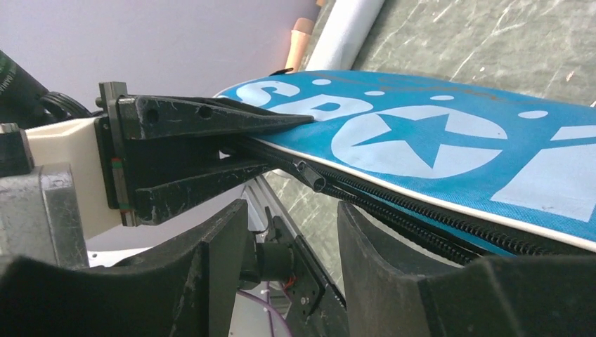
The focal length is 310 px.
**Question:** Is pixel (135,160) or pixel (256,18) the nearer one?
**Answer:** Pixel (135,160)

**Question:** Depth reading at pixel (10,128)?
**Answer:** 4.0 in

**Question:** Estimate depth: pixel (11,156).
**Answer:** 4.1 in

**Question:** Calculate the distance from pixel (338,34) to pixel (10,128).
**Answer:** 17.0 in

